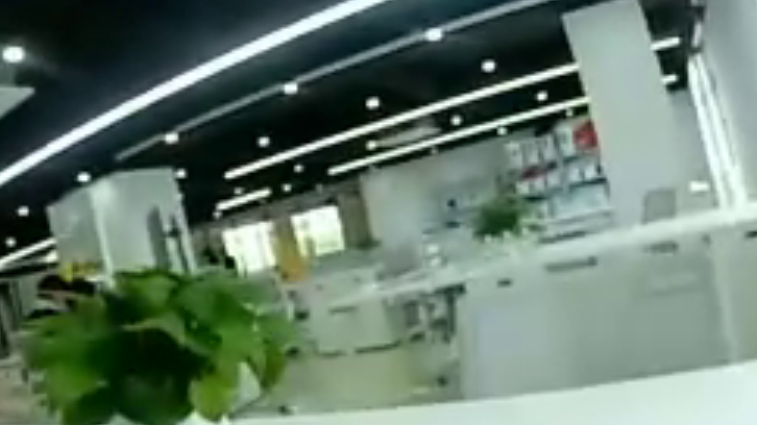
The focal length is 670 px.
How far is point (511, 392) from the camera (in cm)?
102.1
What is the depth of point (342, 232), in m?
4.72
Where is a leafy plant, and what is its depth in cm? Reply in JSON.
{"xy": [154, 348], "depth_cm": 79.5}
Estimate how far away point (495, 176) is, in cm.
482.1
